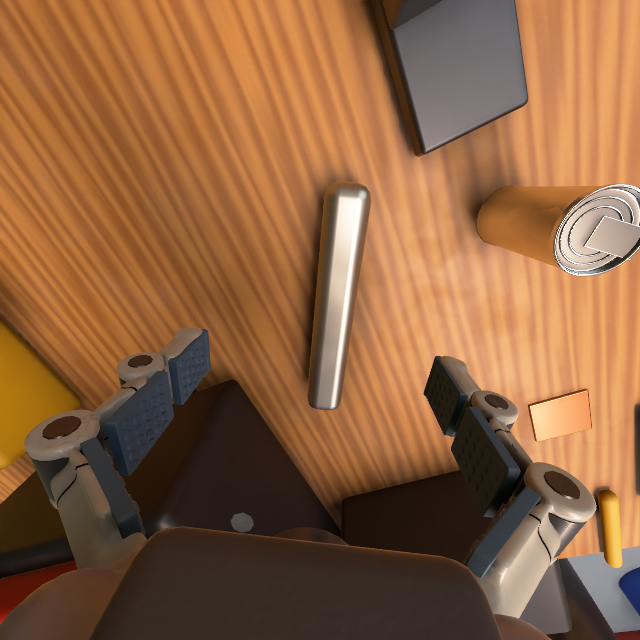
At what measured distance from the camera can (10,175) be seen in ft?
0.666

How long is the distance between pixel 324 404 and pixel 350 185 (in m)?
0.166

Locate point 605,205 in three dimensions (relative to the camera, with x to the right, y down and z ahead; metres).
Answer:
(0.125, -0.050, 0.124)

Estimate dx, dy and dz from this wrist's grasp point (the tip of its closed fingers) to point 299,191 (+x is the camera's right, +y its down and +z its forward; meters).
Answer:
(-0.014, -0.109, 0.059)

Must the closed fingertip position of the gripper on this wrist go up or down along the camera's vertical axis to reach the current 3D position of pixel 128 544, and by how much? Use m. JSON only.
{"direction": "down", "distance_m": 0.027}

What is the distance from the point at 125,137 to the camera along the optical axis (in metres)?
0.189

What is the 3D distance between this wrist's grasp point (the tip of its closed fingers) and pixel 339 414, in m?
0.161

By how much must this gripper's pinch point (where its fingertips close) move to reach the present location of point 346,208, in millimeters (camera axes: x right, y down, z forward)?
(16, -88, 34)

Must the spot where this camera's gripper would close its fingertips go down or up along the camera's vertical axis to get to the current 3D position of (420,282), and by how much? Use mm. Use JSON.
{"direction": "up", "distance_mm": 49}

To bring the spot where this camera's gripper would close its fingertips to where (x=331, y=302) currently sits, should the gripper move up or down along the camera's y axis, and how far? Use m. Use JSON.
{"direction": "up", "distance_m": 0.032}

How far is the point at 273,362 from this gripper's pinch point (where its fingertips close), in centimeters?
12.9

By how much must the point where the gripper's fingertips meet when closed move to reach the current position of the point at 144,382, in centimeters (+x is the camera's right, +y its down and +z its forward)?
(-5.9, 0.1, -4.3)

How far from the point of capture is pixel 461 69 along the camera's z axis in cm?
15.1

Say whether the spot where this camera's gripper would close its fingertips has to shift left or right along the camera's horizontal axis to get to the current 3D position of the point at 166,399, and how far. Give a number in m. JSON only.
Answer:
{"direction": "left", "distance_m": 0.056}

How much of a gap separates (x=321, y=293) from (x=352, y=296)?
0.071ft

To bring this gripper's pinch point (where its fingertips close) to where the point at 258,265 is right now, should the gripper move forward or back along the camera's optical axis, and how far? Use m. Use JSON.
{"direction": "forward", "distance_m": 0.083}

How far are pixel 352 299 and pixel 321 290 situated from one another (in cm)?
2.3

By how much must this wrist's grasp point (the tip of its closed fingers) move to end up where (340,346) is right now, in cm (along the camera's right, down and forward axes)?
(1.6, 0.0, 7.6)

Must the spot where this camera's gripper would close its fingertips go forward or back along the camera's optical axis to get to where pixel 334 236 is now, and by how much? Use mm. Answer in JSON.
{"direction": "forward", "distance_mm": 42}

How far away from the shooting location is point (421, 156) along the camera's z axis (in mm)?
185
